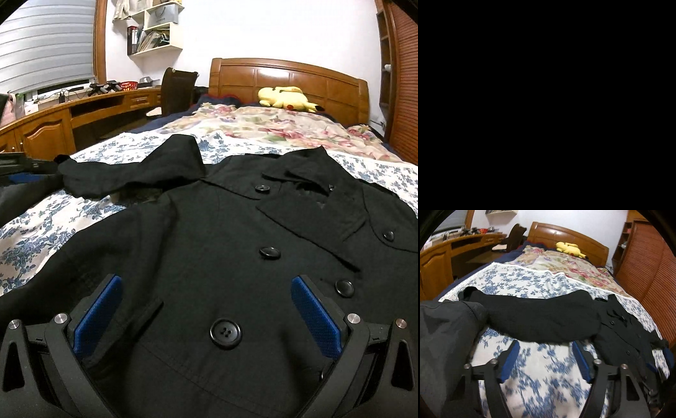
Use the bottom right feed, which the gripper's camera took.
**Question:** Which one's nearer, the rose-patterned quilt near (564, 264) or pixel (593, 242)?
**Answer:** the rose-patterned quilt near (564, 264)

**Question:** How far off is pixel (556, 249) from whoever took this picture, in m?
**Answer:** 1.149 metres

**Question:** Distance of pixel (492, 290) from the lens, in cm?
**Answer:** 29.2 centimetres

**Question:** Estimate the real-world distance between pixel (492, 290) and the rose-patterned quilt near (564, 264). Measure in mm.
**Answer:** 776 millimetres

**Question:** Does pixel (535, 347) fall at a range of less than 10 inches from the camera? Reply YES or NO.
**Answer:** YES

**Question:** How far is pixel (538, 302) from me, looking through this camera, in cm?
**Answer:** 26.4 centimetres

